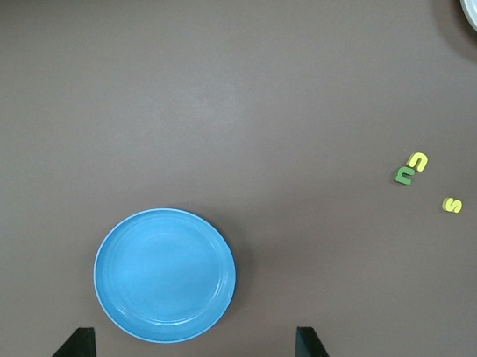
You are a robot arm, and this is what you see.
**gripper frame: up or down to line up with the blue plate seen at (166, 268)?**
Down

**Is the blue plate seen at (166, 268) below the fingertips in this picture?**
No

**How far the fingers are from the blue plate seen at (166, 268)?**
About 33.4 cm

